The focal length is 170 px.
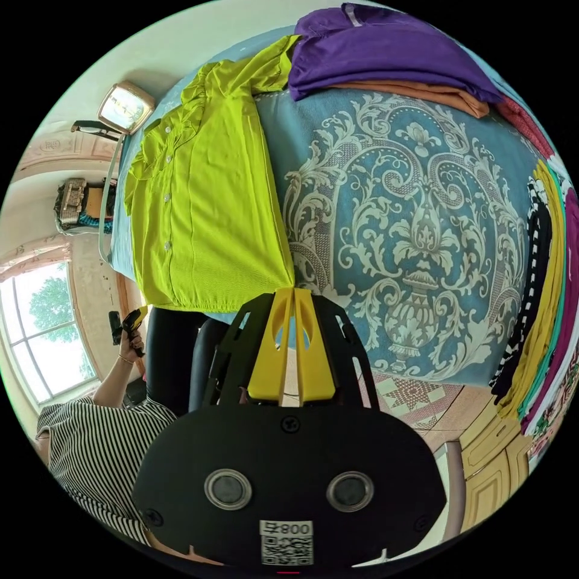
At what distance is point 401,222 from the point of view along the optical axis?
0.186 m

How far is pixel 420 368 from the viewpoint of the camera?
20.2 cm

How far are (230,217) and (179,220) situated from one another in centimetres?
18.7

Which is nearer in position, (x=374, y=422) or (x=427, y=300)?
(x=374, y=422)

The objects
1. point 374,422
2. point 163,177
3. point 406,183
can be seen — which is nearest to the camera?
point 374,422

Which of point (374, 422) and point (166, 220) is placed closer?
point (374, 422)

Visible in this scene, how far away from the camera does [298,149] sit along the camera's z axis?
0.215 metres

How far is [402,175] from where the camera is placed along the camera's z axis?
0.169 meters

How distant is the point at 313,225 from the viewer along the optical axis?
234 mm

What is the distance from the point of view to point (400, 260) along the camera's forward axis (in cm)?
19.5

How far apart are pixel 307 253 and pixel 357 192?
4.52 inches

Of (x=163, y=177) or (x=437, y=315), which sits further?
(x=163, y=177)

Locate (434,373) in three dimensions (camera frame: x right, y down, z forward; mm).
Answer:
(223, 122, 193)

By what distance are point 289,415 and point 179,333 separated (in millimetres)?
574

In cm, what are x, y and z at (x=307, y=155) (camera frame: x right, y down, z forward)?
(2.4, -21.8, 21.1)

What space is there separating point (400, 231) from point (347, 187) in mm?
95

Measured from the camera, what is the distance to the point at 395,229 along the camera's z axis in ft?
0.625

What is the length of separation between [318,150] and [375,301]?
0.245 meters

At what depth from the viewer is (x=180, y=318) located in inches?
18.98

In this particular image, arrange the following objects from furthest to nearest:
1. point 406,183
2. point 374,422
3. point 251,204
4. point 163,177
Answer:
point 163,177 > point 251,204 > point 406,183 > point 374,422

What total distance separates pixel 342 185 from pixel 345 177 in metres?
0.013

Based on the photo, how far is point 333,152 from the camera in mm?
200

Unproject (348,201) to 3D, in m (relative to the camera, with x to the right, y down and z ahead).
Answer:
(0.078, -0.130, 0.208)
